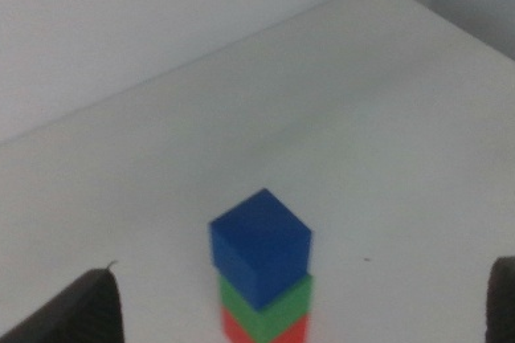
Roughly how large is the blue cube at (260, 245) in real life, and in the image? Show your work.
True size ~ 6.6 cm
Opposite edges: (233, 209), (290, 285)
Apparent size = sqrt((290 - 233)**2 + (285 - 209)**2) = 95 px
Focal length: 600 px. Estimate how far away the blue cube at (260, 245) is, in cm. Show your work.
Distance from the camera = focal length * true size / apparent size = 600 * 6.6 / 95 = 41.7 cm
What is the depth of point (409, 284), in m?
0.542
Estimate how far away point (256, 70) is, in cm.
73.7
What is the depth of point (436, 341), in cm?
50.6
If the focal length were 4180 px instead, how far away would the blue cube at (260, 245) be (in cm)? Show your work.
Distance from the camera = focal length * true size / apparent size = 4180 * 6.6 / 95 = 290.4 cm
